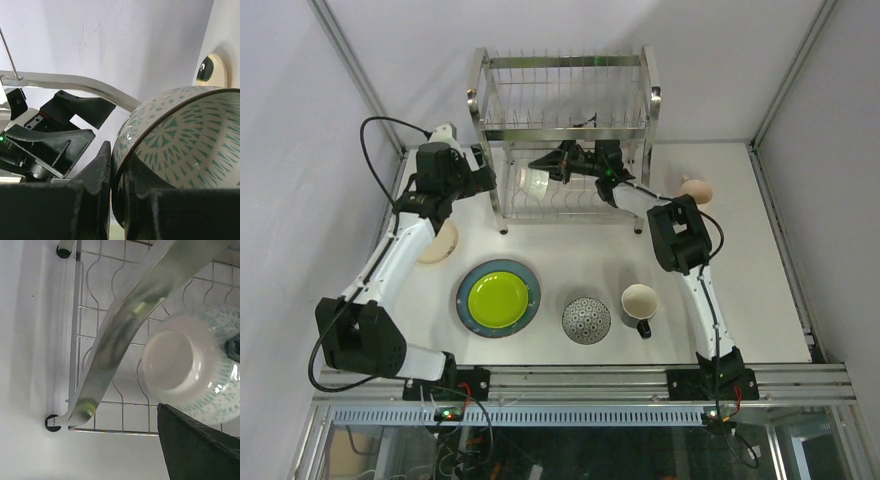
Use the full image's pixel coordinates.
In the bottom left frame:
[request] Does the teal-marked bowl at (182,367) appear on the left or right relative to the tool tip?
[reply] right
